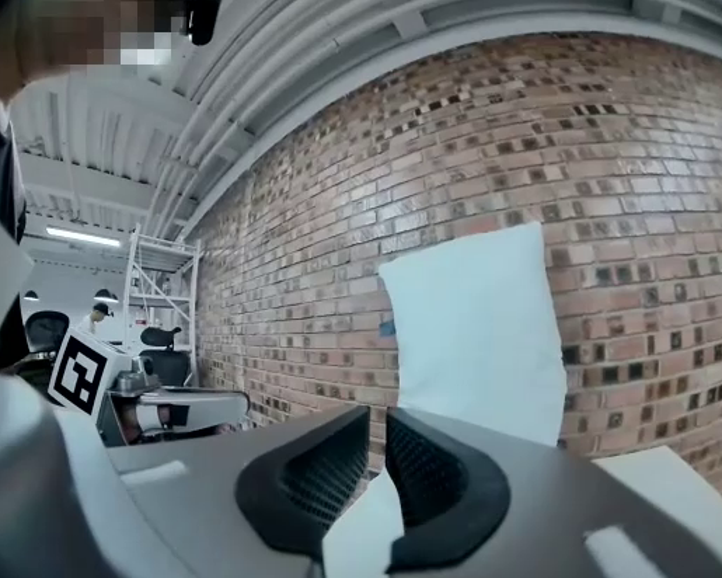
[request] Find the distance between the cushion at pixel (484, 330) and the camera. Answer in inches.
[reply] 13.4 in
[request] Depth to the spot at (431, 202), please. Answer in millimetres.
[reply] 608 mm
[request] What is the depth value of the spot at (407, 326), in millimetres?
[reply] 435 mm
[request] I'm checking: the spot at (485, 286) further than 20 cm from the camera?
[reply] yes
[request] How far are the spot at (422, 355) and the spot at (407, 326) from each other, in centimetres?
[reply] 7.0 cm
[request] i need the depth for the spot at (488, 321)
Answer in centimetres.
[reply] 34.0 cm
